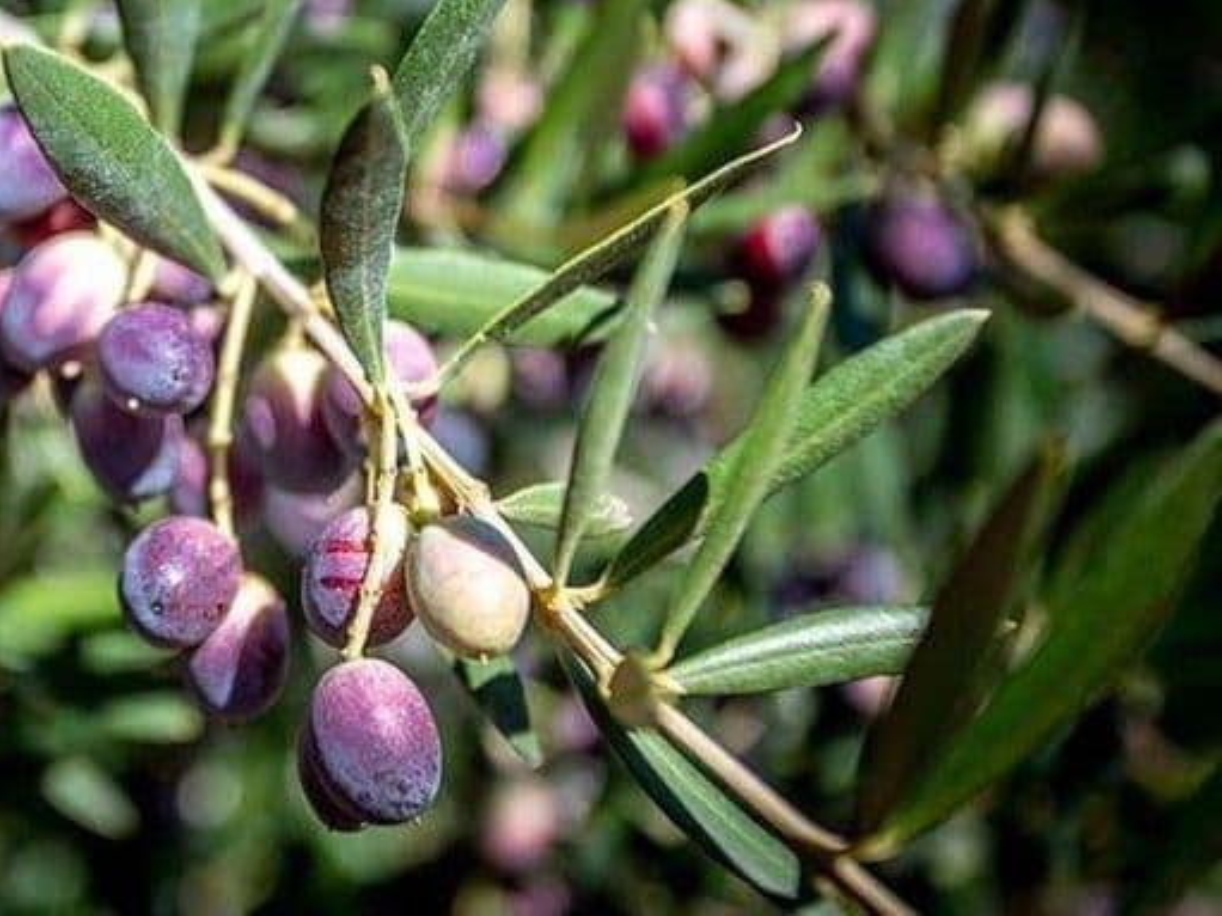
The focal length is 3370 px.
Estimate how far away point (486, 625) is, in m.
0.38
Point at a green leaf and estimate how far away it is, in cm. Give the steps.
Location: (957, 646)
Edge pixels: (862, 828), (1058, 450)
Span in the image = √((1058 - 862)² + (828 - 450)²) = 426 px
Real span ≈ 4.8 cm
Depth = focal length × real span / span in the image = 3370 × 4.8 / 426 = 38.0 cm
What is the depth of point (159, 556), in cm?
41.3
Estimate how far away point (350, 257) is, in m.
0.40
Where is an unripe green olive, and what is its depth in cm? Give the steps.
Location: (467, 587)
Edge pixels: (436, 522), (498, 651)
Span in the image = √((498 - 436)² + (651 - 522)²) = 143 px
Real span ≈ 1.6 cm
Depth = focal length × real span / span in the image = 3370 × 1.6 / 143 = 37.7 cm
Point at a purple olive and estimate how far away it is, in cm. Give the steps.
Location: (369, 747)
Edge pixels: (362, 658), (376, 823)
Span in the image = √((376 - 362)² + (823 - 658)²) = 166 px
Real span ≈ 1.9 cm
Depth = focal length × real span / span in the image = 3370 × 1.9 / 166 = 38.6 cm
